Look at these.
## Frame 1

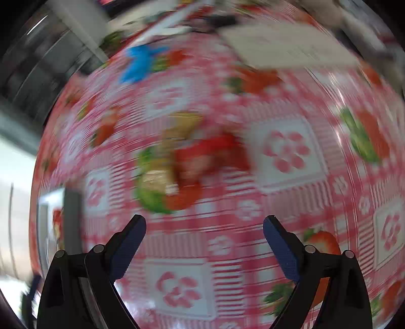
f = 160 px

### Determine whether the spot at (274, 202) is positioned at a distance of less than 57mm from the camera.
nope

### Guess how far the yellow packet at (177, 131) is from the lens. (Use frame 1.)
The yellow packet at (177, 131) has a depth from the camera of 166mm.

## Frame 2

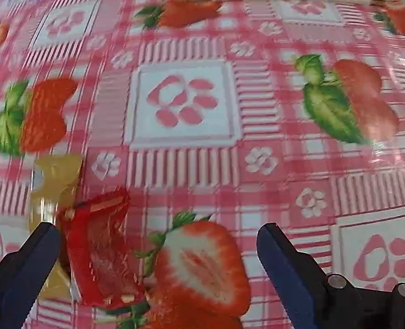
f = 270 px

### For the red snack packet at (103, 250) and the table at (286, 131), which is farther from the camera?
Checking the red snack packet at (103, 250) against the table at (286, 131), the farther from the camera turns out to be the table.

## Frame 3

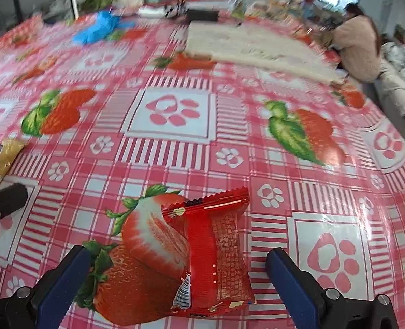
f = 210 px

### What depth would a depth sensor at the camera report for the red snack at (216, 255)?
The red snack at (216, 255) sits 85mm from the camera.

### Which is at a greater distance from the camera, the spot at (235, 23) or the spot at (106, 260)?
Checking the spot at (235, 23) against the spot at (106, 260), the farther from the camera turns out to be the spot at (235, 23).

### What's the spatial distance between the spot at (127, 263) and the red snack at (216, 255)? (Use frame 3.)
The 3D distance between the spot at (127, 263) and the red snack at (216, 255) comes to 52mm.

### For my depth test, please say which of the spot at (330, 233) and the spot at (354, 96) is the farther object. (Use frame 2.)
Between the spot at (330, 233) and the spot at (354, 96), the one lying at greater depth is the spot at (354, 96).

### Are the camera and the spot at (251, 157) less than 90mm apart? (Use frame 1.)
nope

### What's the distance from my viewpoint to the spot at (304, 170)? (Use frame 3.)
The distance from the camera to the spot at (304, 170) comes out to 155mm.

